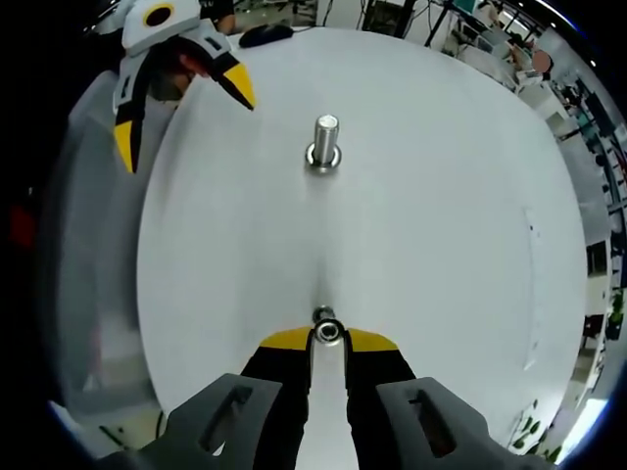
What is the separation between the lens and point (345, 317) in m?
0.18

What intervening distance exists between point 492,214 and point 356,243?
21.1 centimetres

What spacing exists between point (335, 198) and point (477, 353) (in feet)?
0.88

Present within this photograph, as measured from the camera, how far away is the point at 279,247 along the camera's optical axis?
19.1 cm

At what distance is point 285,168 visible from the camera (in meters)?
0.21

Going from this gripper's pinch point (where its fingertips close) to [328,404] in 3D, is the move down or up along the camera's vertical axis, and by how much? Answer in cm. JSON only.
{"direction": "down", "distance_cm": 10.8}

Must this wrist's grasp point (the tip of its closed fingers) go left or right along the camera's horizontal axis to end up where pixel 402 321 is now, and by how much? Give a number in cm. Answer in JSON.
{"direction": "right", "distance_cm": 7.7}

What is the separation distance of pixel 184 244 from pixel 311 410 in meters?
0.22

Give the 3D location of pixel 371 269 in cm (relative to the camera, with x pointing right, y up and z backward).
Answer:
(4.9, -2.9, -19.2)

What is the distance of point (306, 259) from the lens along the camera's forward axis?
190 millimetres

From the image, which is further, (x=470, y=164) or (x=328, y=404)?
(x=470, y=164)

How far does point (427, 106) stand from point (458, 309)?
0.967 feet

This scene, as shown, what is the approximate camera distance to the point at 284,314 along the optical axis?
7.08 inches

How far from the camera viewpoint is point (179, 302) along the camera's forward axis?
6.85 inches

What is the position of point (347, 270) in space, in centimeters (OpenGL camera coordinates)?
(2.5, -2.9, -19.1)

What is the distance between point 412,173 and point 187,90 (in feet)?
1.24

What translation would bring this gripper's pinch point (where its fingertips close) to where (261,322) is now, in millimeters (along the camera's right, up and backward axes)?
(-59, -15, -51)

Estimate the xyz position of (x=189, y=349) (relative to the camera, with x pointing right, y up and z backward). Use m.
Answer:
(-0.138, -0.116, -0.165)

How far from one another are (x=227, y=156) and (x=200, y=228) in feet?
0.29

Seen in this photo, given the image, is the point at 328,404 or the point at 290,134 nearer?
the point at 328,404

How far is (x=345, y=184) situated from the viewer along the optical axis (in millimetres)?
207

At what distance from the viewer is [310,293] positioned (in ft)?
0.61

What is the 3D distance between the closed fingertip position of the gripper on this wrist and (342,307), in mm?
61

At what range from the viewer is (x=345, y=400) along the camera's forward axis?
16.5 centimetres
